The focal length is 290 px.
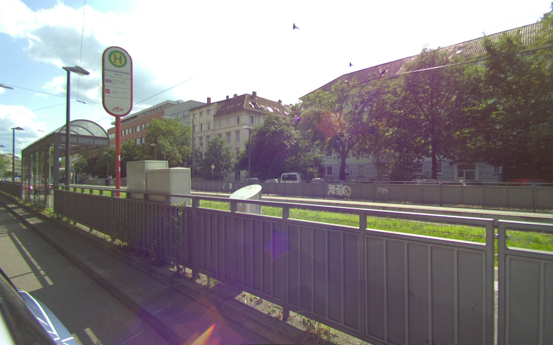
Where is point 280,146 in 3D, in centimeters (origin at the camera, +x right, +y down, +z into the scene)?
(100, -285, 3352)

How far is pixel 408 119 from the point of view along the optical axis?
71.8 feet

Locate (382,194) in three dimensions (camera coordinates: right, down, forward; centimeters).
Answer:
(516, 105, 1341)

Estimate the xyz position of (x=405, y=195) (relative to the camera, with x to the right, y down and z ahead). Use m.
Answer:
(5.88, 1.06, 12.70)

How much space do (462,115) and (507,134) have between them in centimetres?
304

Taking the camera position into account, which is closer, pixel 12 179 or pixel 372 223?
pixel 372 223

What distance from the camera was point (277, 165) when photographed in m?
35.9

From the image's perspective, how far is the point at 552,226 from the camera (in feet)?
25.3

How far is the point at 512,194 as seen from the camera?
1022cm

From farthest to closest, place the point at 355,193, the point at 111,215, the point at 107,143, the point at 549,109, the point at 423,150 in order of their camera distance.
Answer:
the point at 423,150 > the point at 549,109 > the point at 355,193 > the point at 107,143 > the point at 111,215

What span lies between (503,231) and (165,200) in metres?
8.40

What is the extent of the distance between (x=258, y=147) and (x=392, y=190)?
2244 centimetres

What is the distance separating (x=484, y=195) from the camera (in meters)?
10.8

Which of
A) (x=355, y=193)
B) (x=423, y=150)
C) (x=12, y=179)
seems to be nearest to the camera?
(x=355, y=193)

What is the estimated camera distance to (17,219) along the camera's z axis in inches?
405

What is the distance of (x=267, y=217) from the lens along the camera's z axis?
10278 mm

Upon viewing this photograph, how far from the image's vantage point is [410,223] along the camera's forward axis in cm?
892

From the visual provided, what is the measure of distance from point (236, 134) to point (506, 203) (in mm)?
54177

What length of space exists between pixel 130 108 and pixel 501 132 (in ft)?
79.1

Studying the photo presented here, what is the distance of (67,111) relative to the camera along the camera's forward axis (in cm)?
865

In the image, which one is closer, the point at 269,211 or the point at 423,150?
the point at 269,211

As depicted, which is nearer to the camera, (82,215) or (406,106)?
(82,215)

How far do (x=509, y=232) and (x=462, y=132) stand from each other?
617 inches
